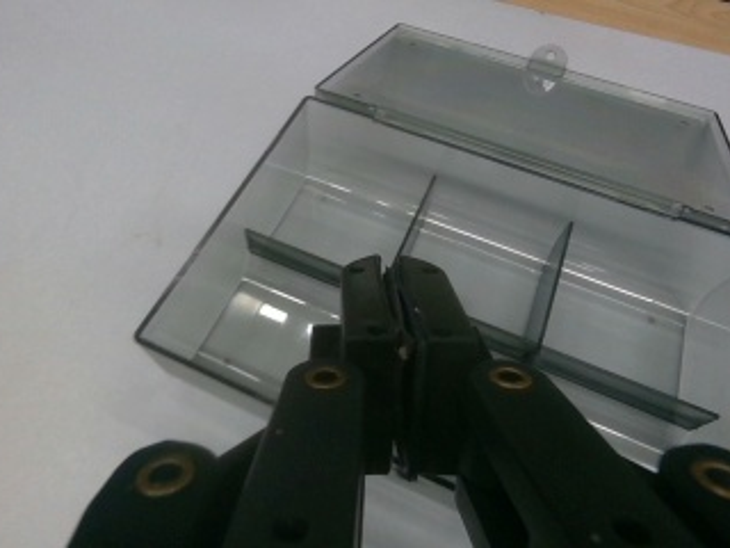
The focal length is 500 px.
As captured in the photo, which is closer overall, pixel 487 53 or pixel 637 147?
pixel 637 147

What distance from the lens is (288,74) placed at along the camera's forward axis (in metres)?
0.28

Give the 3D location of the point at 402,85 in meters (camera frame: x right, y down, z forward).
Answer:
(0.021, -0.105, 0.279)

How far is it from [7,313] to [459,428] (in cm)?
20.4

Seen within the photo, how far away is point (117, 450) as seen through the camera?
17.5cm

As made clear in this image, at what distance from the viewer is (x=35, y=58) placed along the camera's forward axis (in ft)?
0.91

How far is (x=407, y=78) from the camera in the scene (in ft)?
0.92

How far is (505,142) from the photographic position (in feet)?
0.86

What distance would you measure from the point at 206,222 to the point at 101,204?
0.171 feet

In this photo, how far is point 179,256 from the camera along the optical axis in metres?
0.22

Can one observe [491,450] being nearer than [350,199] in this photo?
Yes

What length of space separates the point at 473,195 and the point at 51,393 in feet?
0.62

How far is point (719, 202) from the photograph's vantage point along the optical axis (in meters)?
0.24

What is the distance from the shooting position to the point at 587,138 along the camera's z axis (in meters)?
0.27

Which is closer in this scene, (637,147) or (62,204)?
(62,204)

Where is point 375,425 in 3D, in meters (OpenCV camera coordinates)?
(0.002, 0.024, 0.079)

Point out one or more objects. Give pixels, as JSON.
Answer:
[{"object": "clear divided box", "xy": [313, 229]}]

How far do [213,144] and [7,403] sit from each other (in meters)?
0.15
